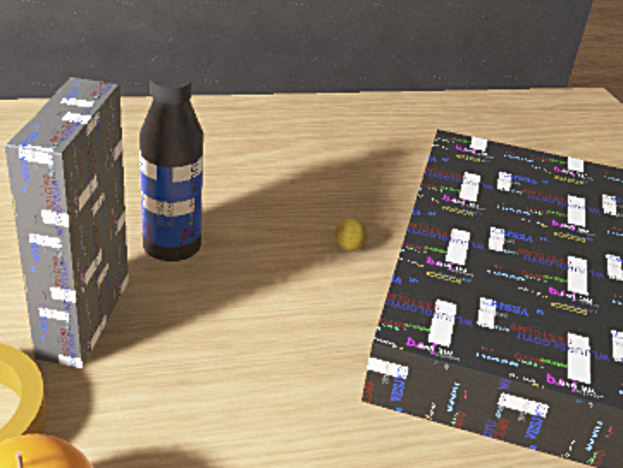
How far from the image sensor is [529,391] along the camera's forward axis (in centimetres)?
49.5

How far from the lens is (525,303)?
0.55m

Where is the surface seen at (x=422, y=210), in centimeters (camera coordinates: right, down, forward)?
(9.0, -1.9, 63.4)

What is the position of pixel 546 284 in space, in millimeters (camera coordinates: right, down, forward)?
(170, 36, 573)

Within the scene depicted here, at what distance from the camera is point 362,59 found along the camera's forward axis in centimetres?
99.6

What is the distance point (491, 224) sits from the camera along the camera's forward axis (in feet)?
2.06

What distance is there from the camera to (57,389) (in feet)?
1.72

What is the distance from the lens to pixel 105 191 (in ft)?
1.72

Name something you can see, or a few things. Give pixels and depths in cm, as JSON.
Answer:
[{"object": "ball", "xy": [351, 234], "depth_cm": 65.5}, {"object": "box", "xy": [548, 314], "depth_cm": 54.7}, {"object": "bottle", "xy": [171, 169], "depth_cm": 58.6}]

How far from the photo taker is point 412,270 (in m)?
0.57

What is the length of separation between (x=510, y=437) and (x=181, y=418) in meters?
0.21

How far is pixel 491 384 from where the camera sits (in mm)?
500
